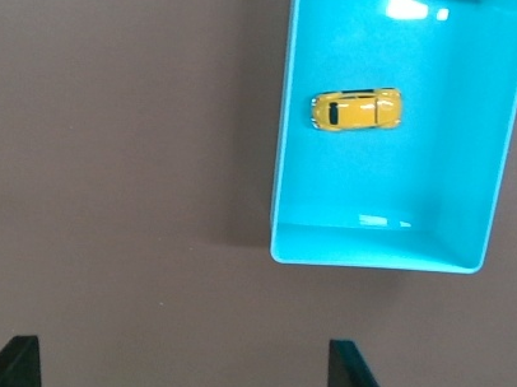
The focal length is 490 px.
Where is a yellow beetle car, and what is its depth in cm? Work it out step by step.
Position in the image: (357, 110)
Edges: (312, 112), (401, 107)
Apparent size = √((401 - 312)² + (112 - 107)²) = 89 px
True size ≈ 10.5 cm
Depth = focal length · true size / apparent size = 490 · 10.5 / 89 = 57.8 cm
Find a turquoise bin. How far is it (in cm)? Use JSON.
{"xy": [447, 144], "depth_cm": 60.9}
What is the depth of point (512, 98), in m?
0.51
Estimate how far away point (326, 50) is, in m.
0.59
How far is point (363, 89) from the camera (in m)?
0.60
